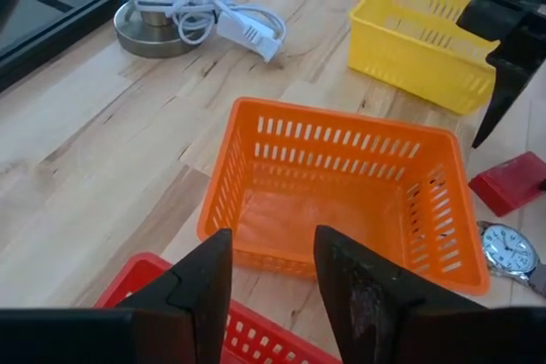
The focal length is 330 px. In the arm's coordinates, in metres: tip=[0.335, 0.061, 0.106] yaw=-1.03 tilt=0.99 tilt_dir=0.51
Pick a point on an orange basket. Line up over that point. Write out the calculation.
Orange basket: pixel (358, 173)
Going straight down, the gripper lands at: (256, 328)
Offset right in the picture ~ 0.081 m
Offset up in the picture ~ 0.109 m
Picture right, in the arm's axes = (cos(yaw), sin(yaw)) = (cos(-1.03), sin(-1.03)) = (0.515, -0.857)
Picture up, in the arm's axes = (-sin(yaw), cos(yaw)) = (0.857, 0.515)
Move = offset right * picture right + offset up * picture up = 0.081 * (0.515, -0.857) + 0.109 * (0.857, 0.515) = (0.135, -0.013) m
Target = tip + move = (0.335, 0.061) + (0.135, -0.013) = (0.470, 0.048) m
Distance to move = sqrt(0.135**2 + (-0.013)**2) = 0.136 m
Lined up to begin with (within 0.02 m)? 0.136 >= 0.02, so no
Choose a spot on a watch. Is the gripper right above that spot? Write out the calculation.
Watch: pixel (509, 249)
Going straight down, the gripper lands at: (256, 328)
Offset right in the picture ~ 0.182 m
Offset up in the picture ~ 0.052 m
Picture right, in the arm's axes = (cos(yaw), sin(yaw)) = (cos(-1.03), sin(-1.03)) = (0.515, -0.857)
Picture up, in the arm's axes = (-sin(yaw), cos(yaw)) = (0.857, 0.515)
Move = offset right * picture right + offset up * picture up = 0.182 * (0.515, -0.857) + 0.052 * (0.857, 0.515) = (0.138, -0.129) m
Target = tip + move = (0.335, 0.061) + (0.138, -0.129) = (0.473, -0.068) m
Distance to move = sqrt(0.138**2 + (-0.129)**2) = 0.189 m
Lined up (within 0.02 m)? 0.189 >= 0.02, so no
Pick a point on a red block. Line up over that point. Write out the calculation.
Red block: pixel (506, 185)
Going straight down, the gripper lands at: (256, 328)
Offset right in the picture ~ 0.194 m
Offset up in the picture ~ 0.099 m
Picture right, in the arm's axes = (cos(yaw), sin(yaw)) = (cos(-1.03), sin(-1.03)) = (0.515, -0.857)
Picture up, in the arm's axes = (-sin(yaw), cos(yaw)) = (0.857, 0.515)
Move = offset right * picture right + offset up * picture up = 0.194 * (0.515, -0.857) + 0.099 * (0.857, 0.515) = (0.185, -0.115) m
Target = tip + move = (0.335, 0.061) + (0.185, -0.115) = (0.520, -0.054) m
Distance to move = sqrt(0.185**2 + (-0.115)**2) = 0.218 m
Lined up to begin with (within 0.02 m)? 0.218 >= 0.02, so no
